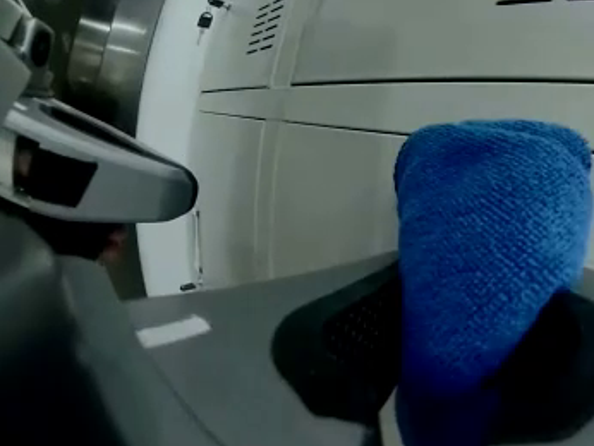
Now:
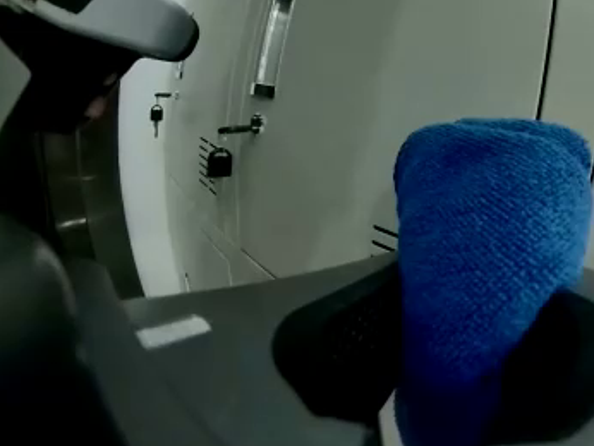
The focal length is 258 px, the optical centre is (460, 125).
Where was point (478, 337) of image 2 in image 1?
on the gripper
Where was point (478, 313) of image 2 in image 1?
on the gripper
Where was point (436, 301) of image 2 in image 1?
on the gripper
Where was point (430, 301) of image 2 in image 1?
on the gripper
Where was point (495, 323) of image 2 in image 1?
on the gripper
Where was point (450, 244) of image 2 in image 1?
on the gripper
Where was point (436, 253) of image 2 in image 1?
on the gripper
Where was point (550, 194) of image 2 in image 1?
on the gripper
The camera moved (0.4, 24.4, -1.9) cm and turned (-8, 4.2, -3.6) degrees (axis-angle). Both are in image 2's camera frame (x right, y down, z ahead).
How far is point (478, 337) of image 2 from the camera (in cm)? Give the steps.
Match in image 1: it moves with the camera, so can't triangulate
Estimated depth ≈ 5.5 cm
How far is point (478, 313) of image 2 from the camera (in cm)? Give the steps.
Match in image 1: it moves with the camera, so can't triangulate
Estimated depth ≈ 5.7 cm
